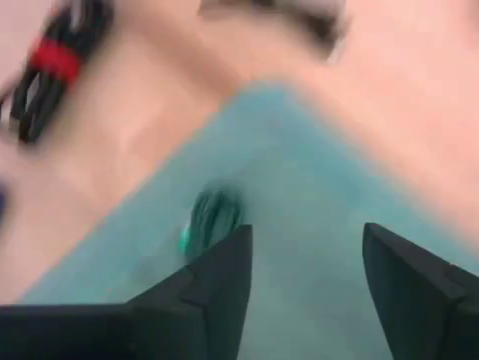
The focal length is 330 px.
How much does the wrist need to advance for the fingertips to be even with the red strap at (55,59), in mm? 143
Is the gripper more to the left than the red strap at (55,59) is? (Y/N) N
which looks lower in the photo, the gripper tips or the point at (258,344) the point at (258,344)
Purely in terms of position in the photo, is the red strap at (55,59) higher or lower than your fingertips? higher
